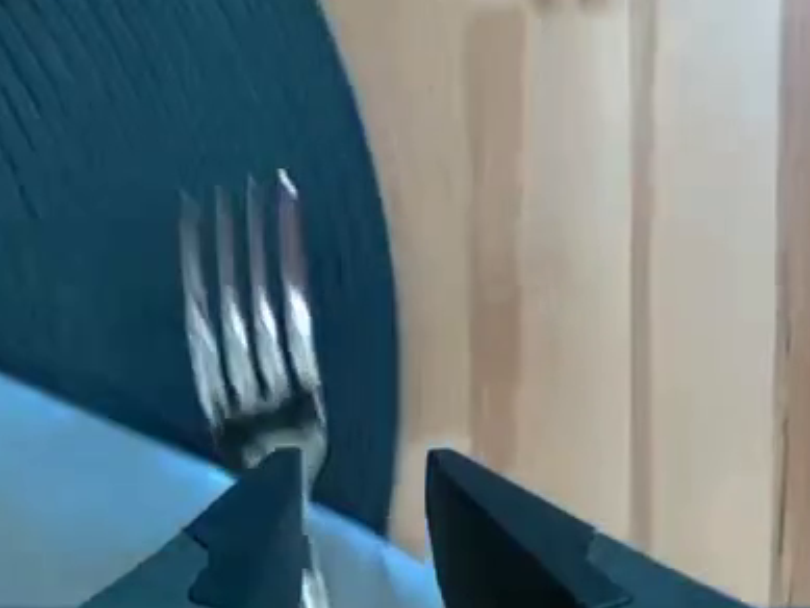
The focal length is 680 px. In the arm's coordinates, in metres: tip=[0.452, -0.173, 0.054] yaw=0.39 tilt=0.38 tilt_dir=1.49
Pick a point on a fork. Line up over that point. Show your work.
Fork: pixel (250, 330)
Where the gripper would land: (321, 445)
Gap right in the image ≈ -0.016 m
Gap up in the image ≈ 0.026 m
Image right, in the arm's axes = (cos(yaw), sin(yaw)) = (cos(0.39), sin(0.39)) = (0.925, 0.380)
Image up, in the arm's axes = (-sin(yaw), cos(yaw)) = (-0.380, 0.925)
Move = gap right × image right + gap up × image up = -0.016 × (0.925, 0.380) + 0.026 × (-0.380, 0.925) = (-0.025, 0.018) m
Goal = tip + move = (0.452, -0.173) + (-0.025, 0.018) = (0.427, -0.155) m
Length of the move = √((-0.025)² + 0.018²) = 0.031 m
Lined up before moving (within 0.02 m)? 0.031 ≥ 0.02, so no
